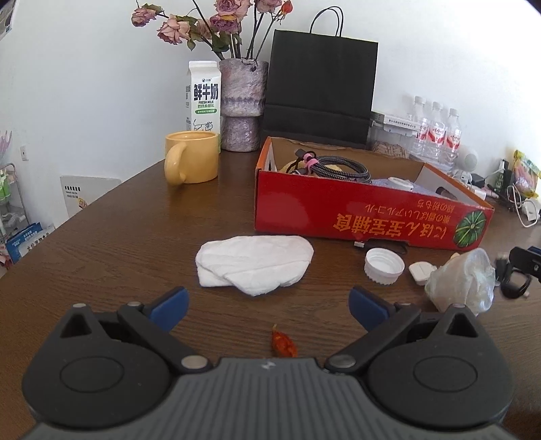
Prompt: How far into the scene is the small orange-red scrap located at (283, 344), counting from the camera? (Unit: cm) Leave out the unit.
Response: 14.9

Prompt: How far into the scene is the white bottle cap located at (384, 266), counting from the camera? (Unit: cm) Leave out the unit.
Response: 22.1

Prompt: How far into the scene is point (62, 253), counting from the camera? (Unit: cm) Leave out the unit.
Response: 21.5

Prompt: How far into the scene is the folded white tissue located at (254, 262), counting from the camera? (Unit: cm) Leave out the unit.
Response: 22.0

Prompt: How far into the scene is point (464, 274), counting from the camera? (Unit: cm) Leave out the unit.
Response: 15.4

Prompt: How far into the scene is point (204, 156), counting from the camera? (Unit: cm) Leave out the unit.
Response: 39.8

